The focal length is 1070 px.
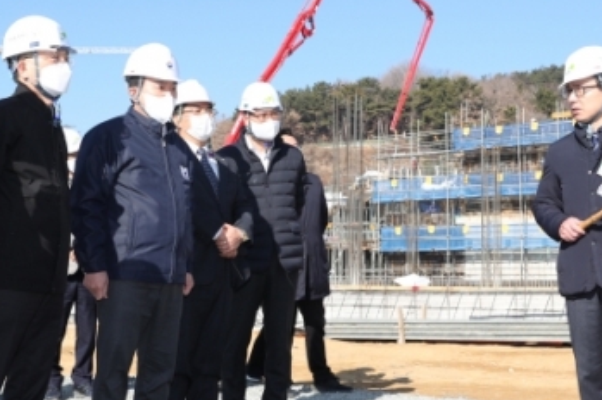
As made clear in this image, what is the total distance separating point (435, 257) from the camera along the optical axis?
46111 mm

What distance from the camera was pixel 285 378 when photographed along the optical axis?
286 inches

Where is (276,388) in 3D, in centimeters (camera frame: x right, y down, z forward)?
(-16, 128, 720)

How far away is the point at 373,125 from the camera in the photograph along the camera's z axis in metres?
73.0

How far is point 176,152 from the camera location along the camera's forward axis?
574cm

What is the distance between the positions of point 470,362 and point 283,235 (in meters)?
9.06

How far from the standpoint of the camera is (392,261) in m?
47.0

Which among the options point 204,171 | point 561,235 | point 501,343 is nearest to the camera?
point 561,235

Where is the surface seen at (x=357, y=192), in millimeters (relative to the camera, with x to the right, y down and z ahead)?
(2318, -315, 43707)

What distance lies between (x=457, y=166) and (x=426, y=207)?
10.7 feet

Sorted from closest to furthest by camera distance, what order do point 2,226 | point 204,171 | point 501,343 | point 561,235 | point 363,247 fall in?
point 2,226 → point 561,235 → point 204,171 → point 501,343 → point 363,247

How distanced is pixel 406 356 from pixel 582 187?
36.4 ft

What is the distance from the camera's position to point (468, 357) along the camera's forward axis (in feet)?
54.2

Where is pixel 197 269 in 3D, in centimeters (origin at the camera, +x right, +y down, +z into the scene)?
(-63, 42, 644)

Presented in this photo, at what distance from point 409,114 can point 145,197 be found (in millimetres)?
64846

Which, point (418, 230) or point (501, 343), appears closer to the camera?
point (501, 343)

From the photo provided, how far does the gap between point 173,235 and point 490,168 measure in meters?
42.9

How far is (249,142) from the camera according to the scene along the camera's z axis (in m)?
7.59

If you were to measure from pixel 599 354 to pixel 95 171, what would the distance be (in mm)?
2770

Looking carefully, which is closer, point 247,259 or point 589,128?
point 589,128

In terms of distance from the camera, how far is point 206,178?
665 centimetres

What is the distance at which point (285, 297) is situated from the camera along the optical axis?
739 cm

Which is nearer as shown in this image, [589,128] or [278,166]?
[589,128]
